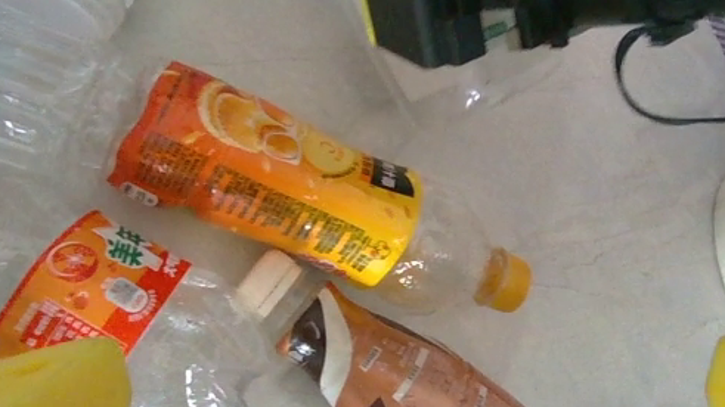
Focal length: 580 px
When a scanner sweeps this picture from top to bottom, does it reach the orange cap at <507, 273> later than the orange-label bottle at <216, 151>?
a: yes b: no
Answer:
a
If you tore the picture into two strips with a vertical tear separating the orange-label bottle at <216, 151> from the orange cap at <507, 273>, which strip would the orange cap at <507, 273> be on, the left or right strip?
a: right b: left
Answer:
a
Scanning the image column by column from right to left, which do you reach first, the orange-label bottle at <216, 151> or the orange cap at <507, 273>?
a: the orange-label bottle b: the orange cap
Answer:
b
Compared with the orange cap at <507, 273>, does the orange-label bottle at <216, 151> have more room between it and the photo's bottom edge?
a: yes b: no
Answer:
a
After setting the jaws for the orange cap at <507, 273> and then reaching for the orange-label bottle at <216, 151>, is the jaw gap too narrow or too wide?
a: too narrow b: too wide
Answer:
a
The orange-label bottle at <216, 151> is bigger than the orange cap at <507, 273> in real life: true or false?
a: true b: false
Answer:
a
